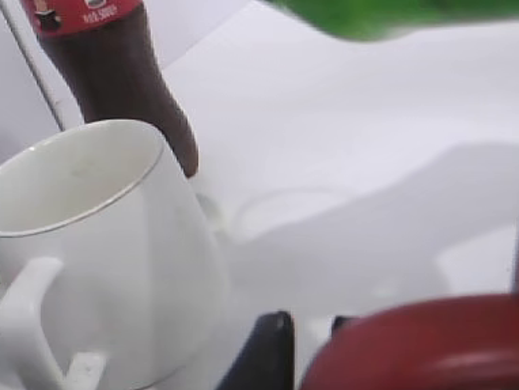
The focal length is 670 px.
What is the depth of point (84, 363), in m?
0.26
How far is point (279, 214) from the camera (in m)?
0.37
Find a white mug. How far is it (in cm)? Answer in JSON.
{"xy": [97, 239], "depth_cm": 24.8}
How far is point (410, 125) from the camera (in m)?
0.41
